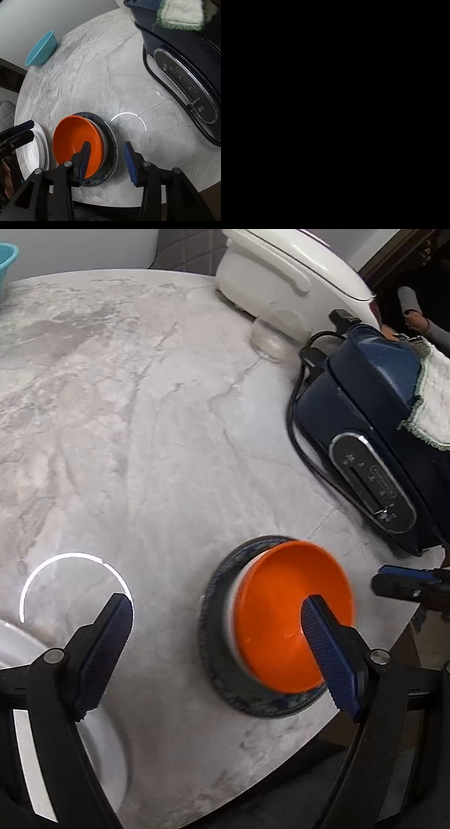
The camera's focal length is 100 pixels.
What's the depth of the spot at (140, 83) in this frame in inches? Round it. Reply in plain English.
The distance between the camera and the spot at (140, 83) comes out to 9 in.
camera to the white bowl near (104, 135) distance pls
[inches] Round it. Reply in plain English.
The distance between the camera and the white bowl near (104, 135) comes out to 6 in.
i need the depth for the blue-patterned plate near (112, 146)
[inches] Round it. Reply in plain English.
Measured from the camera, the blue-patterned plate near (112, 146) is 6 in away.
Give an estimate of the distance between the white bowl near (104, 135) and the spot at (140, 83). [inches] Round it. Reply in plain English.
Measured in 3D, the distance from the white bowl near (104, 135) to the spot at (140, 83) is 6 in.
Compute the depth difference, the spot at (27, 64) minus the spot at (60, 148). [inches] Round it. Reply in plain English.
The range offset of the spot at (27, 64) beyond the spot at (60, 148) is 8 in.
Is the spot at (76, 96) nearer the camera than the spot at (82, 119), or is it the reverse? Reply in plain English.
Between the spot at (76, 96) and the spot at (82, 119), the lens is nearest to the spot at (82, 119).
